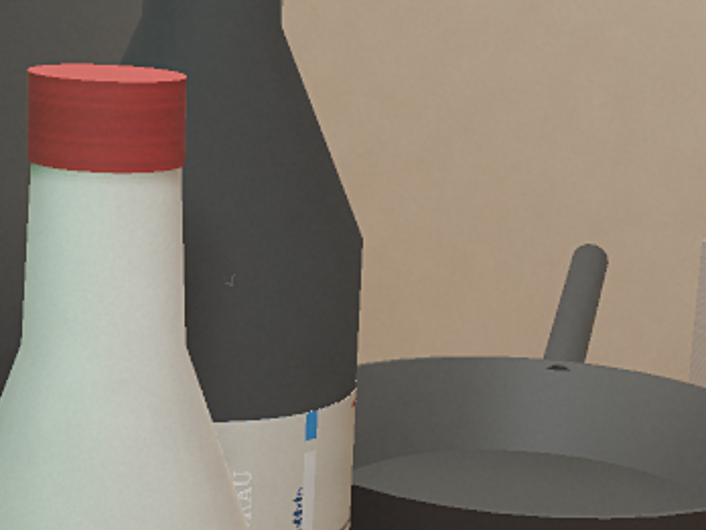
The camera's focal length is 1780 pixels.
Work out how far the pan seen at (562, 466) is from the camera's viewpoint.
85.7cm
Work out how far the surface at (293, 480) is from the camera's viewpoint.
41.5cm
Work out how far the bottle seen at (100, 502) is from the camera's viewpoint.
34.0cm
Work out how far the surface at (41, 59) is from the camera's viewpoint.
47.7cm
Work out how far the surface at (41, 461) is from the camera's viewpoint.
34.3cm
